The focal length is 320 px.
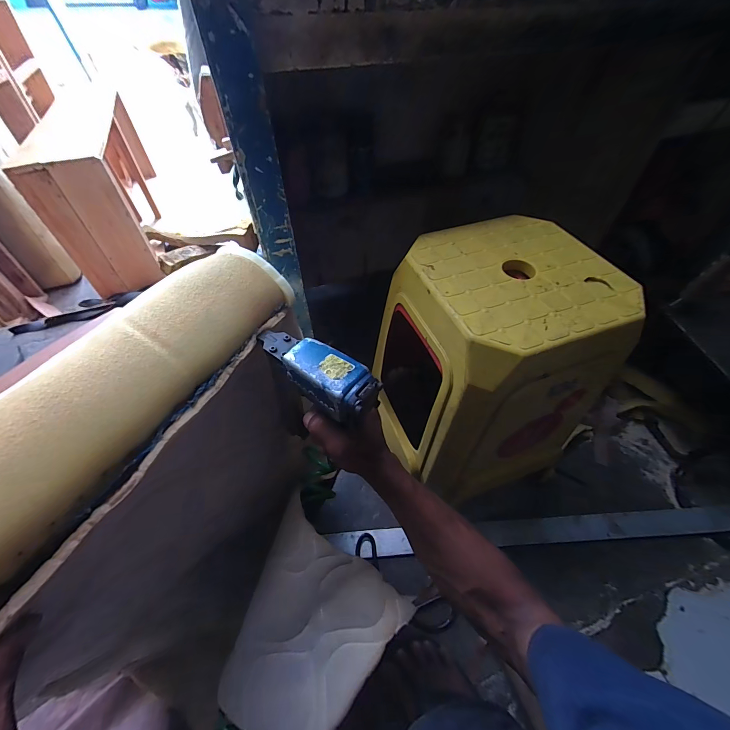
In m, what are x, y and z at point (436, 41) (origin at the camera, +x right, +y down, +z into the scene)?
(0.090, -0.407, 0.408)

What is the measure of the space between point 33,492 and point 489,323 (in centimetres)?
42.5

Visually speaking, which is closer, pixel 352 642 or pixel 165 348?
pixel 165 348

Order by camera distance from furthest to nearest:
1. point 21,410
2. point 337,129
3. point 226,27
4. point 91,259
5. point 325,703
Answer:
point 91,259, point 337,129, point 325,703, point 226,27, point 21,410

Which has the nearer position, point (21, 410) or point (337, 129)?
point (21, 410)

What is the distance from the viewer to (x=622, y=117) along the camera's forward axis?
0.675 m

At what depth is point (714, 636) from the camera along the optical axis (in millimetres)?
545

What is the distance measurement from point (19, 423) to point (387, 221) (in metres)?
0.957

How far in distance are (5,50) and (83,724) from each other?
2.474m

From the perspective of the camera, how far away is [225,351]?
1.030 feet

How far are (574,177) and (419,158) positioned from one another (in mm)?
385

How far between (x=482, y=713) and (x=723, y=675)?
596mm

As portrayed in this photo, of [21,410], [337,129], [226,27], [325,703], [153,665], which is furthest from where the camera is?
[337,129]

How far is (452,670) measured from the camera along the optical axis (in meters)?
0.518

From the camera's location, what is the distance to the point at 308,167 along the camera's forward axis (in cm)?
75.6

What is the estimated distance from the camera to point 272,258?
512 millimetres

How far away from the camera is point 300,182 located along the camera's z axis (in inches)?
30.44

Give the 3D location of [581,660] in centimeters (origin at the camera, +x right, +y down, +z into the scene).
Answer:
(17.1, 23.3, 25.6)

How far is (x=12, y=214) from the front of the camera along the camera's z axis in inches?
43.85

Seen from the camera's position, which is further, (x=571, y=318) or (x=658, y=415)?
(x=658, y=415)

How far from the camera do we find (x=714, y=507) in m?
0.647

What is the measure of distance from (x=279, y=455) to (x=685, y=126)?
0.948 meters

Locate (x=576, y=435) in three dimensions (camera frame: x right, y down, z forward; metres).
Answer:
(0.484, 0.160, 0.742)
